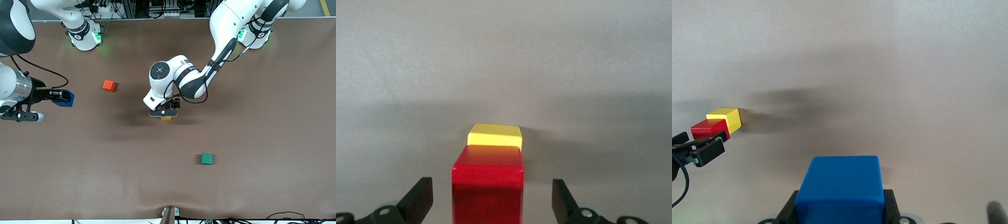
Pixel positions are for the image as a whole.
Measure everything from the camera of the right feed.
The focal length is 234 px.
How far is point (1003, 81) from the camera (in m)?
0.482
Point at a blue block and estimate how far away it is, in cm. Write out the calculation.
Position in the image: (840, 201)
Endpoints: (795, 207), (884, 207)
Span in pixels = 884 - 795 = 89 px
Real span ≈ 5.0 cm
Depth = focal length * real span / span in pixels = 234 * 5.0 / 89 = 13.1 cm
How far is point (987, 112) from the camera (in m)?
0.508
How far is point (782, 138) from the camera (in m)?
0.586
